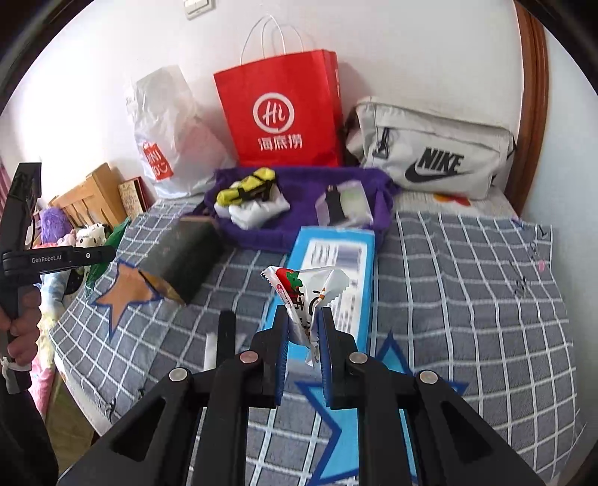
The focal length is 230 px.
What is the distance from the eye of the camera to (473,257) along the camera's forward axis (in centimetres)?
27.7

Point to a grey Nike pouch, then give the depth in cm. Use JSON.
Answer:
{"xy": [433, 157], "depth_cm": 34.3}

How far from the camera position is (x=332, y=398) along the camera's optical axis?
0.201 feet

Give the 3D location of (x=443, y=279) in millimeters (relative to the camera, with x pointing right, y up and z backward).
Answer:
(177, -31, -253)

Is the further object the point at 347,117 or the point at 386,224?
the point at 347,117

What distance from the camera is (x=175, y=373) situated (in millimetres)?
60

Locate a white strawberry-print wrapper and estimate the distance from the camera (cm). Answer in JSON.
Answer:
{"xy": [302, 288], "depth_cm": 12.9}

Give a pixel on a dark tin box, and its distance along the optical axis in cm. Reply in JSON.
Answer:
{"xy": [183, 257], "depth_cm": 27.2}

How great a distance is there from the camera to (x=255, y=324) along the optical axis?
257 mm

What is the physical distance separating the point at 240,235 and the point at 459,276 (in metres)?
0.314

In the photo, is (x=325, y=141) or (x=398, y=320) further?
(x=325, y=141)

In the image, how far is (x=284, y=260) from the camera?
0.323 metres

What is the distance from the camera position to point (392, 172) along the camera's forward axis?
394 millimetres

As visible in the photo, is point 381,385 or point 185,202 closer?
point 381,385

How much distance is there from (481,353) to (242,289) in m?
0.307

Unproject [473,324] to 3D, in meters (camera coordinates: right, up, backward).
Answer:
(0.195, -0.080, -0.203)

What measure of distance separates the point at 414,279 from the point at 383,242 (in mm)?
75

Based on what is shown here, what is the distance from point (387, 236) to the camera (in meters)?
0.329

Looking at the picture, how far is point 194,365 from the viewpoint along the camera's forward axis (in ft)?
0.734

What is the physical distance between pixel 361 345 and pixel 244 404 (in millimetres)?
135

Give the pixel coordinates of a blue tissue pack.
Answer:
(336, 261)

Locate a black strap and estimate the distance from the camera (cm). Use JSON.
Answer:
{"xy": [226, 336], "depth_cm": 24.6}
